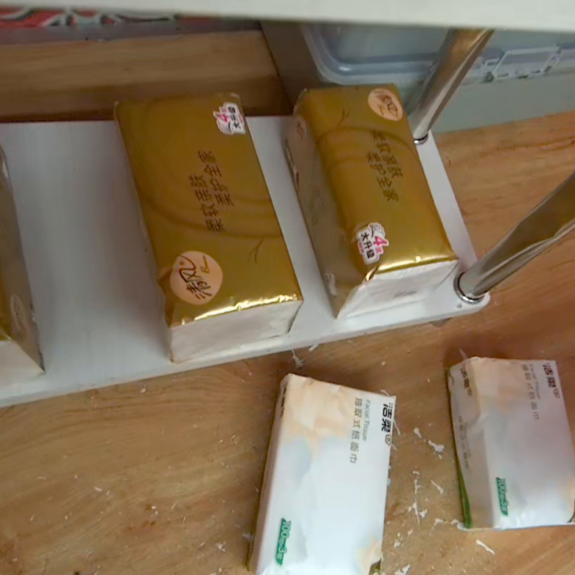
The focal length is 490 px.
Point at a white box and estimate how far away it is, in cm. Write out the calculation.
Position in the image: (513, 444)
Endpoints: (456, 449), (570, 435)
Size in pixels = √((570 - 456)² + (449 - 435)²) = 115 px
Physical size ≈ 9.6 cm
Distance = focal length · physical size / size in pixels = 490 · 9.6 / 115 = 40.9 cm
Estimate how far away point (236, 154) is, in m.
0.327
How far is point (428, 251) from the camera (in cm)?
33.9
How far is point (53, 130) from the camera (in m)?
0.375
